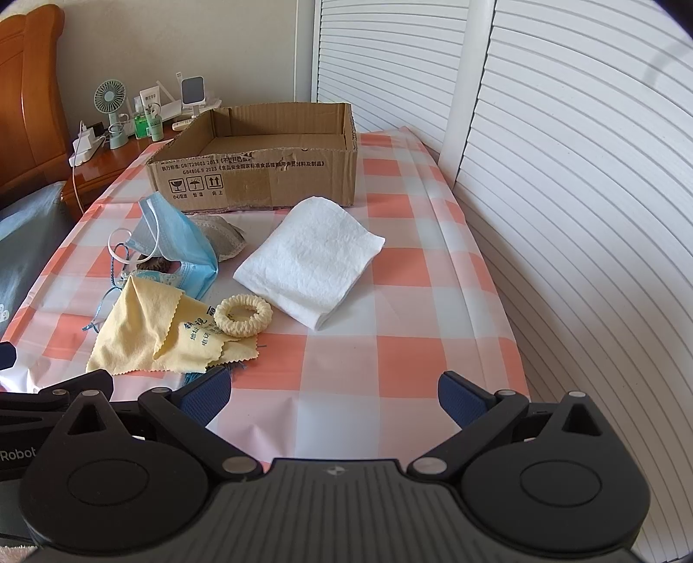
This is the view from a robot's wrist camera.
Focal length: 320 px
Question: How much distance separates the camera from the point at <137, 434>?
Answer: 0.075 m

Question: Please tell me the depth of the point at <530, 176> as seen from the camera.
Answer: 0.347 m

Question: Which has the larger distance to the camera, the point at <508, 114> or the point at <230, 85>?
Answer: the point at <230, 85>

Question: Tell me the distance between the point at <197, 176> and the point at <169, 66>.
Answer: 0.840 m

